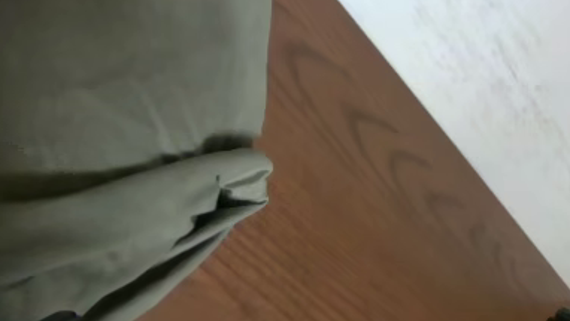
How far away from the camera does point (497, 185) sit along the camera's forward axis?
783mm

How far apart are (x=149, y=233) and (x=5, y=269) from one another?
0.066m

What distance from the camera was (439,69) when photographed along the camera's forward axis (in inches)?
23.43

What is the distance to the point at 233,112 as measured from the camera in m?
0.299

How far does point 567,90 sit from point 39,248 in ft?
1.835

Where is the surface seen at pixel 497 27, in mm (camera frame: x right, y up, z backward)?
(228, 142, -504)

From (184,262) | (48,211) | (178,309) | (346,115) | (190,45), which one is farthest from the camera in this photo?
(346,115)

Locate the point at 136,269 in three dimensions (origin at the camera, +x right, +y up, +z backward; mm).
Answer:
(-75, -55, -249)

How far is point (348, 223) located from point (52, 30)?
39.9 centimetres

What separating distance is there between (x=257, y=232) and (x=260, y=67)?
0.615ft

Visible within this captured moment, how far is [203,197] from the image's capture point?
282 mm

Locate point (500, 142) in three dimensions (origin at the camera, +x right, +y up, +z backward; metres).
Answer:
(0.310, 0.026, -0.676)

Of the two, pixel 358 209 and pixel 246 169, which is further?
pixel 358 209

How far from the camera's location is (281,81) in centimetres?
49.4

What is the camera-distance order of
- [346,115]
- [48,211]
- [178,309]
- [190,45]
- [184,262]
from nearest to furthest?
[48,211] → [190,45] → [184,262] → [178,309] → [346,115]

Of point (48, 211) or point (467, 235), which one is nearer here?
point (48, 211)

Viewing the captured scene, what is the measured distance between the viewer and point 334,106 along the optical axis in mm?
547

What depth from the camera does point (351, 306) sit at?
0.549 m

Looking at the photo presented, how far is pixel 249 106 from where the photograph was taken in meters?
0.318

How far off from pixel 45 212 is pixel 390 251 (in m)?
0.473

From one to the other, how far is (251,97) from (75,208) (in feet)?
0.461

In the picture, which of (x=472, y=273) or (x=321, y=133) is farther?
(x=472, y=273)

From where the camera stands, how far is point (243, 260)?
1.484 feet
